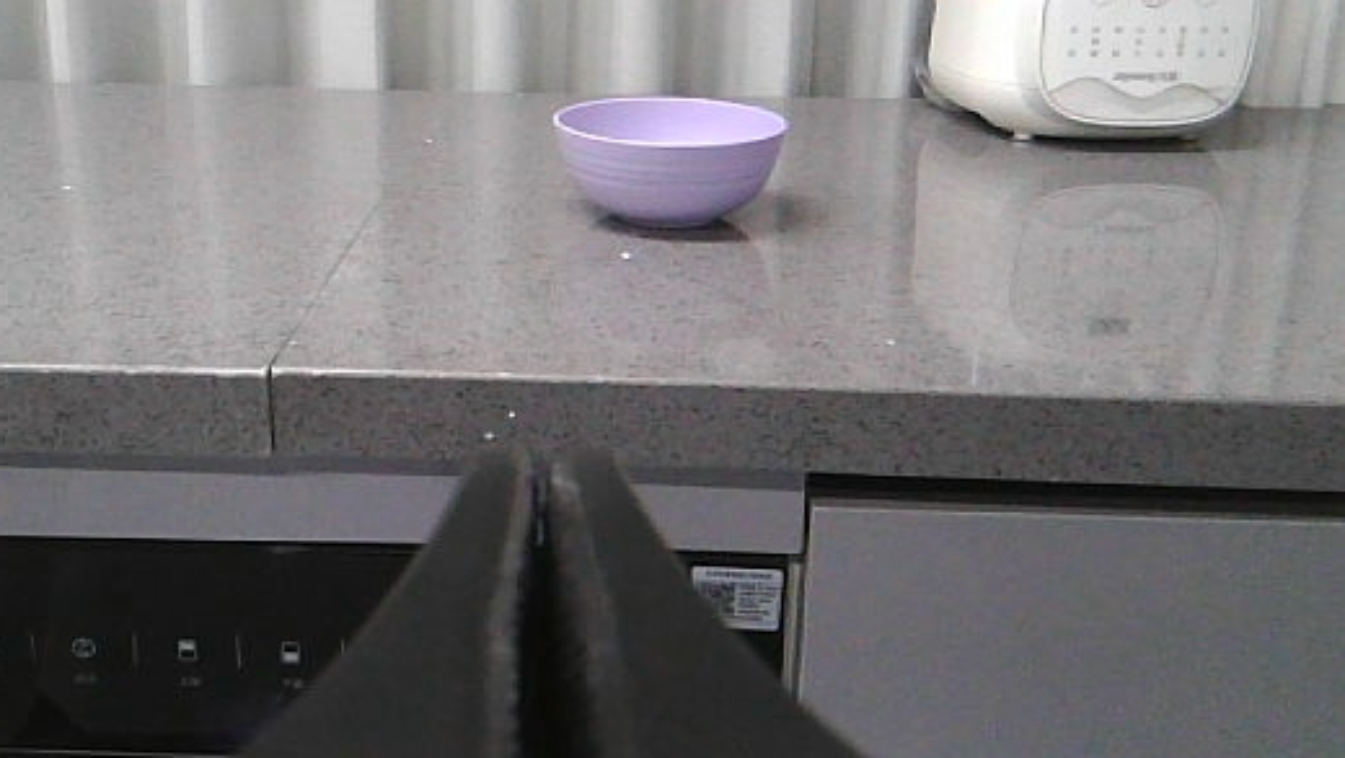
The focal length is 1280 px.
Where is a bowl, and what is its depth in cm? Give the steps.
Location: (668, 161)
Opposite edges: (565, 161), (774, 161)
Apparent span = 774 − 565 = 209 px
Physical span ≈ 11.6 cm
Depth = focal length × physical span ÷ apparent span = 1280 × 11.6 ÷ 209 = 71.0 cm
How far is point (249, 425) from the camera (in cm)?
54.0
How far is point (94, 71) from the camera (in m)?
1.179
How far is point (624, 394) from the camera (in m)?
0.531
